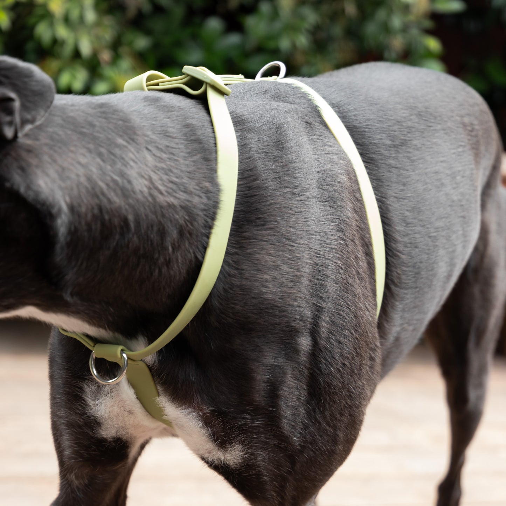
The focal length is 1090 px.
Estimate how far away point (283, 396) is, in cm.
89.3
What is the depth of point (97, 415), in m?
0.956
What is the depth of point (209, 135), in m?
0.879
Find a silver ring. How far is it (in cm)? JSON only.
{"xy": [113, 379], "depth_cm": 89.5}
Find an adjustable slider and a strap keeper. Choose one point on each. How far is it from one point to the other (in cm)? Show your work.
Adjustable slider: pixel (207, 78), depth ~ 89.5 cm
Strap keeper: pixel (110, 352), depth ~ 88.6 cm
Offset across the image ~ 23.7 cm
Depth offset = 89.5 - 88.6 = 0.9 cm
Straight-line distance = sqrt(offset across the image**2 + depth offset**2) = sqrt(23.7**2 + 0.9**2) = 23.7 cm
